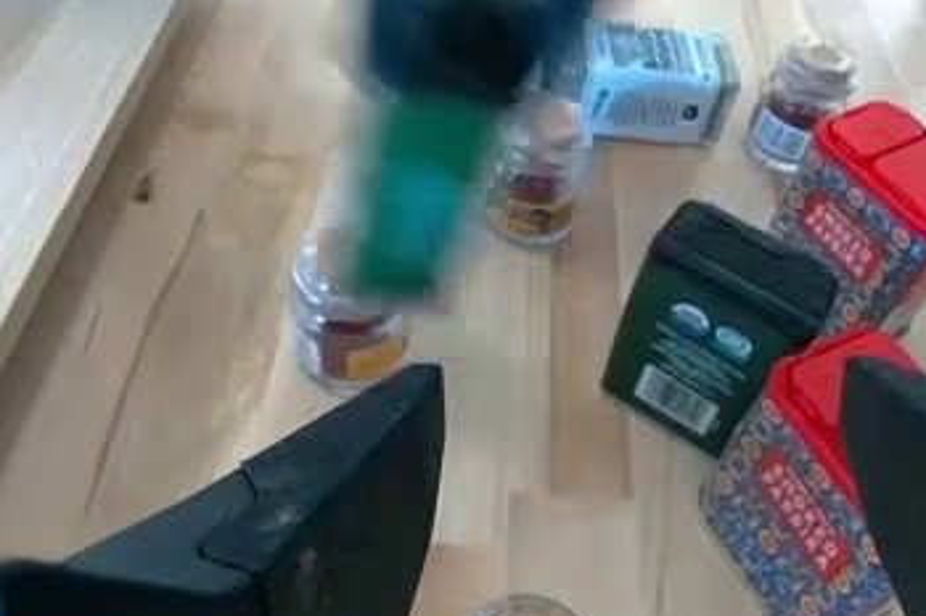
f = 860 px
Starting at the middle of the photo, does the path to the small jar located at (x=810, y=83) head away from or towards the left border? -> away from
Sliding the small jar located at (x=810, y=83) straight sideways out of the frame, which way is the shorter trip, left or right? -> right
